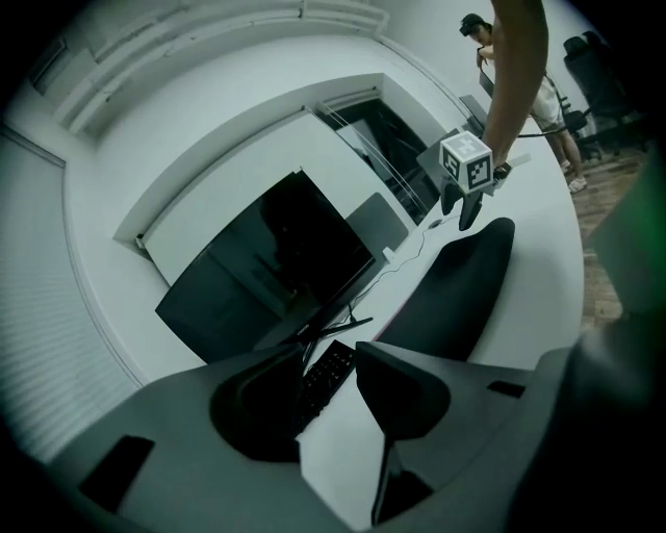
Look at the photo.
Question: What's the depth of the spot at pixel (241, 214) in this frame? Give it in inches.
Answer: 14.7 inches from the camera.

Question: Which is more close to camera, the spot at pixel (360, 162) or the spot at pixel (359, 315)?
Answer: The nearer one is the spot at pixel (359, 315).

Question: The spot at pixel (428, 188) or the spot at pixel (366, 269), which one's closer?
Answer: Looks like the spot at pixel (366, 269).

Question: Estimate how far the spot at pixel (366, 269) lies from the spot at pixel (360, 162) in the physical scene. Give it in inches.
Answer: Roughly 28.8 inches in a straight line.

